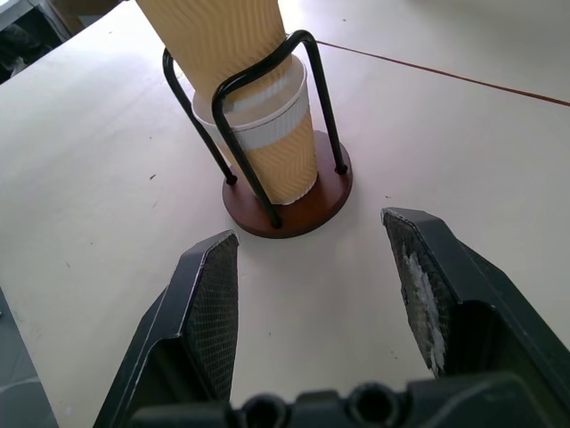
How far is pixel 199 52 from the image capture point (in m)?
0.159

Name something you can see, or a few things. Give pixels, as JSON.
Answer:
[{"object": "wire cup holder", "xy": [287, 201]}]

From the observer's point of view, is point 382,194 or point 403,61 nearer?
point 382,194

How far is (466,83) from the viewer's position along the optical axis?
0.302 m

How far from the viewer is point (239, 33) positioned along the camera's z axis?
15.4 centimetres

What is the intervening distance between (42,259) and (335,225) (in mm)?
253

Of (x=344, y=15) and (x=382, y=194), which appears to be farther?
(x=344, y=15)

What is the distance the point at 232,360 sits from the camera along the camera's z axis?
8.4 cm

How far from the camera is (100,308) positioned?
0.257m

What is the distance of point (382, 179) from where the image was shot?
0.854 feet

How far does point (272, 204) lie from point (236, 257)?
136 millimetres

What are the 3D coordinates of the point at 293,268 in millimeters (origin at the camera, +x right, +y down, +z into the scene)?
(8, 36, 232)

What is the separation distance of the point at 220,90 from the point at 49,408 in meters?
0.231

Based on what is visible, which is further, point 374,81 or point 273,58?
point 374,81

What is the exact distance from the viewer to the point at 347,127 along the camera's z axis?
297 millimetres

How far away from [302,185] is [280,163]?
3.6cm

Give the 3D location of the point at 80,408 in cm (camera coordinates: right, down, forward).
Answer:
(-12.6, 12.3, 21.8)

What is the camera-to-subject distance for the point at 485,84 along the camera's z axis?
11.72 inches
